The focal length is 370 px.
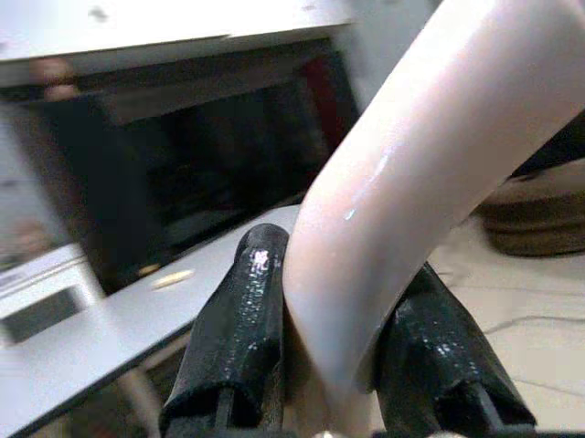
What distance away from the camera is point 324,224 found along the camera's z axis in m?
0.06

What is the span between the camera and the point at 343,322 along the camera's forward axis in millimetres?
61

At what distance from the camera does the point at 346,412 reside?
0.07 m

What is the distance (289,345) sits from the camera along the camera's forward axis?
6.3 centimetres

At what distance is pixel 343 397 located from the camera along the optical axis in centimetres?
6.5

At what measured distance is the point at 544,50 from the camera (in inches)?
2.73

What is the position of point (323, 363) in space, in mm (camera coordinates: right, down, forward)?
(5, 25, 63)

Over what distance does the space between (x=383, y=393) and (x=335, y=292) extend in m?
0.02

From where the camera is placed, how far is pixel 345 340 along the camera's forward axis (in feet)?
0.20

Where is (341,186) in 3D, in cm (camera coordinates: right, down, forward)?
(0.8, -0.4, 5.9)

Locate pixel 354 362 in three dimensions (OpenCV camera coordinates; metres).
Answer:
(0.011, 0.026, 0.063)

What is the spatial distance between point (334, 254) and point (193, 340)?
0.03 meters

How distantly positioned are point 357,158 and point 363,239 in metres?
0.01

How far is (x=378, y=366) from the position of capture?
0.218 feet

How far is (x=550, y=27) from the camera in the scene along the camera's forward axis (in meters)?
0.07
